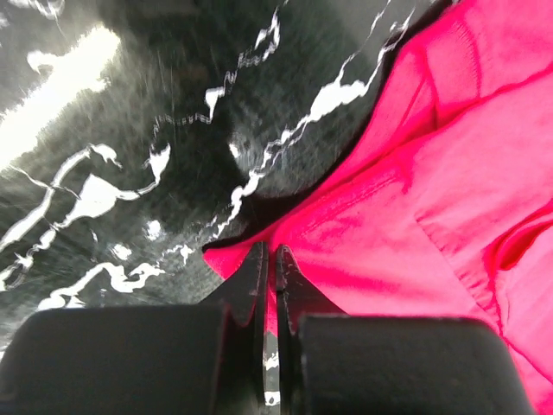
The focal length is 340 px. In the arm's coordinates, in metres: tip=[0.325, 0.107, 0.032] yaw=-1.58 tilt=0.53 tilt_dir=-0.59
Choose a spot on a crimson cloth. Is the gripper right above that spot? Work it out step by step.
Crimson cloth: at (430, 224)
Where the gripper would land: (267, 244)
Error right in the image ≈ 0.100 m
Error up in the image ≈ -0.007 m (as if seen from straight overhead; perspective puts the point's pixel above the landing spot)
Image right, in the arm's axes = (cos(yaw), sin(yaw)) = (cos(-1.58), sin(-1.58)) = (-0.009, -1.000)
Image up, in the arm's axes = (-sin(yaw), cos(yaw)) = (1.000, -0.009)
Move = error right × image right + error up × image up = 0.100 × (-0.009, -1.000) + (-0.007) × (1.000, -0.009) = (-0.008, -0.100) m
Goal = tip + move = (0.325, 0.107) + (-0.008, -0.100) = (0.317, 0.007) m
Length of the move = √((-0.008)² + (-0.100)²) = 0.100 m
Lined up (within 0.02 m)? 0.100 ≥ 0.02, so no
